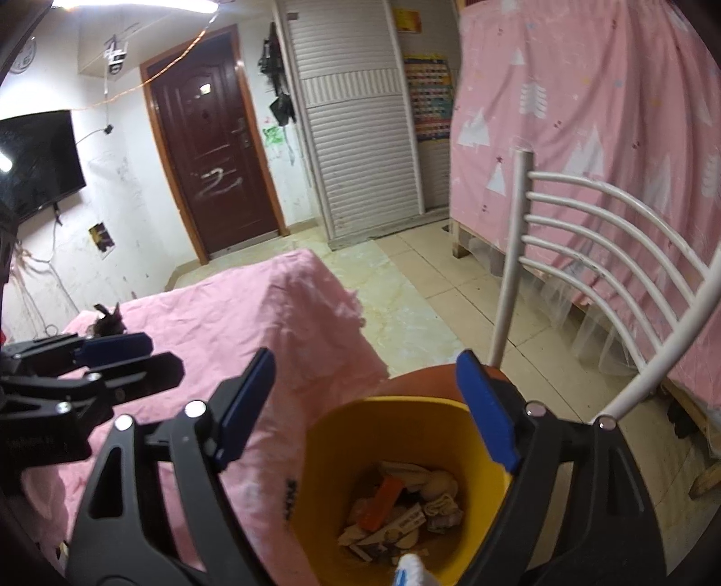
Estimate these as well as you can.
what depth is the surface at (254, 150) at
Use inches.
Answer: 79.0
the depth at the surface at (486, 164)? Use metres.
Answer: 1.133
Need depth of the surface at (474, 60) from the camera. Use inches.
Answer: 38.3
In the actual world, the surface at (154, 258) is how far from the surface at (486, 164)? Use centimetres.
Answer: 249.6
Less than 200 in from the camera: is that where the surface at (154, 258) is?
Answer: Yes.
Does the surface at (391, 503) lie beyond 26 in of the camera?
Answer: No.
